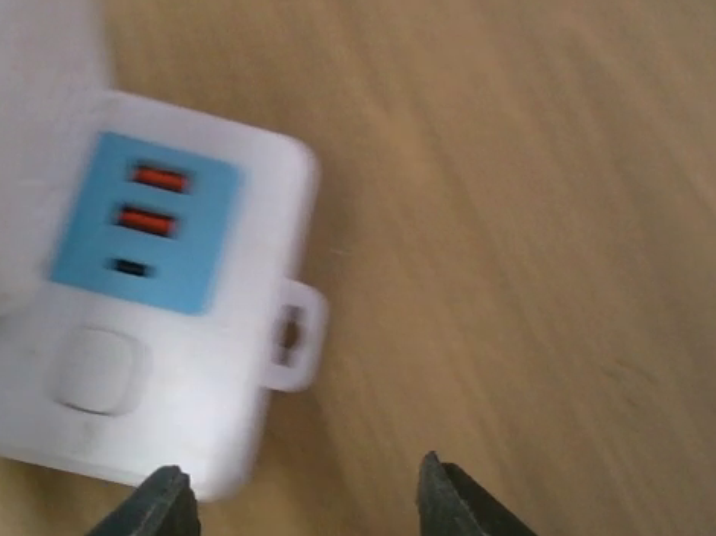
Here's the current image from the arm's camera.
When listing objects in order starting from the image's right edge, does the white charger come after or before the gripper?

after

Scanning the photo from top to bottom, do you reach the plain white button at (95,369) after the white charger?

yes

